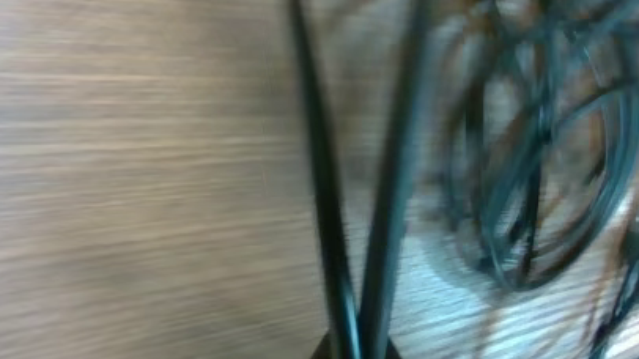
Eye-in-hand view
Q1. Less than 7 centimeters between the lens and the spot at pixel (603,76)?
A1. No.

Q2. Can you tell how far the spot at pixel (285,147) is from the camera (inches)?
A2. Close to 4.9 inches.

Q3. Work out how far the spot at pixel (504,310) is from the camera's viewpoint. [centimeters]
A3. About 18.0 centimeters.

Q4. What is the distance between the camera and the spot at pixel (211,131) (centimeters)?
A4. It's 11.5 centimeters away.

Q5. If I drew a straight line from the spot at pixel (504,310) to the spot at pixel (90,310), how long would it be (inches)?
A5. Somewhere around 5.3 inches.

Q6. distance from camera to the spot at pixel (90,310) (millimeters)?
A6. Roughly 116 millimeters.

